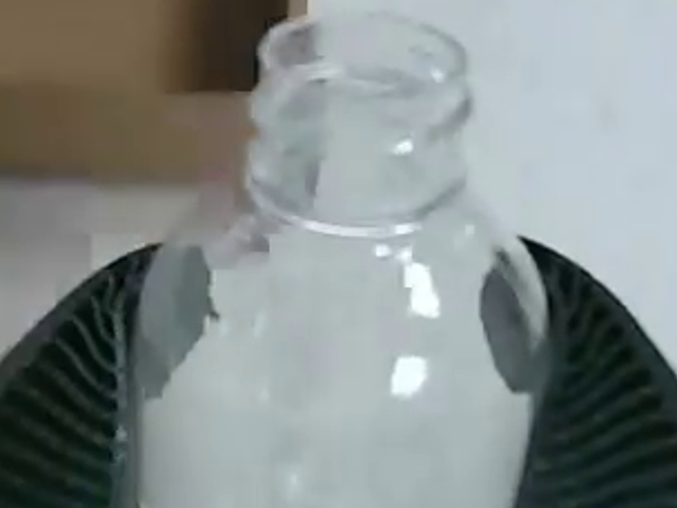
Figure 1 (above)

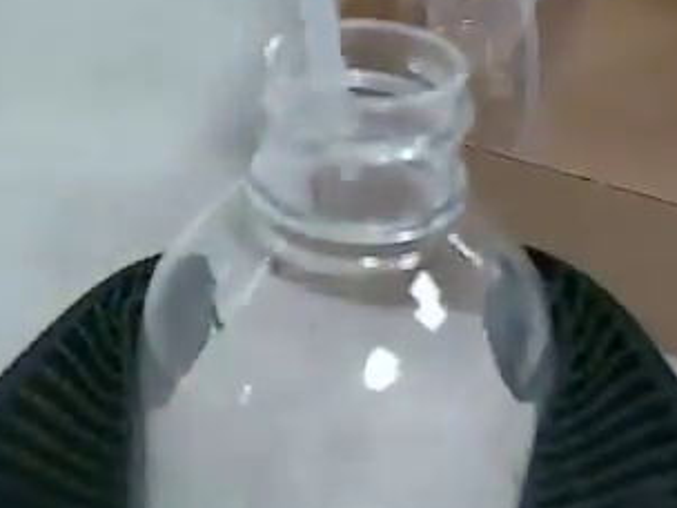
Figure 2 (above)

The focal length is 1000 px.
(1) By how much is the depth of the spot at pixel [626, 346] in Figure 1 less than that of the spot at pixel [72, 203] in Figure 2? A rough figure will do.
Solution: 0.19 m
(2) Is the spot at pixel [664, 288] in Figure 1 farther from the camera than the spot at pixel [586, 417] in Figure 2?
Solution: yes
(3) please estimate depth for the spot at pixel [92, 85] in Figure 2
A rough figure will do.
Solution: 0.34 m
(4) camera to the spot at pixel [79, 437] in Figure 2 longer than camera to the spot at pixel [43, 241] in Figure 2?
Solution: no
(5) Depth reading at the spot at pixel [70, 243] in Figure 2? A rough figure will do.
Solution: 0.29 m
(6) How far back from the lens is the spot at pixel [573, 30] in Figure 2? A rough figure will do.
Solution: 0.35 m
